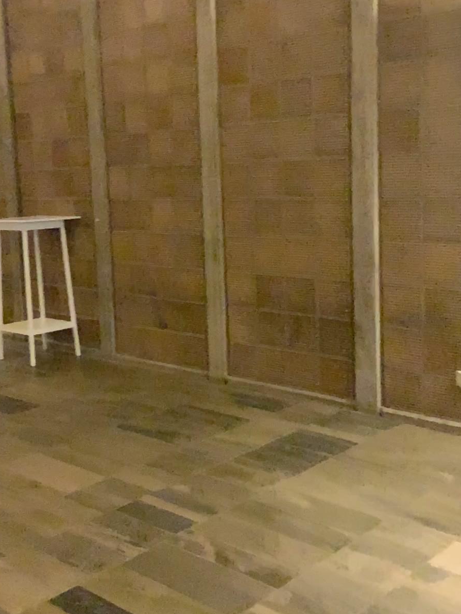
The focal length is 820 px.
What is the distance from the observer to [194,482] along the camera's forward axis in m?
4.05

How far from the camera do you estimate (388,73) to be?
4.68 meters

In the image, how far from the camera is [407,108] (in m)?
4.64

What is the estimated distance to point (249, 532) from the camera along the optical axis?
11.5ft

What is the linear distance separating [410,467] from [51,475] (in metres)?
1.80

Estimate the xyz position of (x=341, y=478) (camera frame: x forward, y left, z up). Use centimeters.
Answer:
(407, -54, -83)

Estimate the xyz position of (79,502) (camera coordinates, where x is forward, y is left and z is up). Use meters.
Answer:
(3.83, 0.70, -0.90)

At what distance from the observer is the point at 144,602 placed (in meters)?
2.96

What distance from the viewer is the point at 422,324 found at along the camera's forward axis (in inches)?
189

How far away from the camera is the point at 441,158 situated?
4.54 meters

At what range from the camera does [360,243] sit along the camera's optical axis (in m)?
4.95

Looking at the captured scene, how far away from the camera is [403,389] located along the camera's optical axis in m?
4.96

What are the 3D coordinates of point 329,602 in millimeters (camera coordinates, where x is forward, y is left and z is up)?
(2962, -345, -1032)
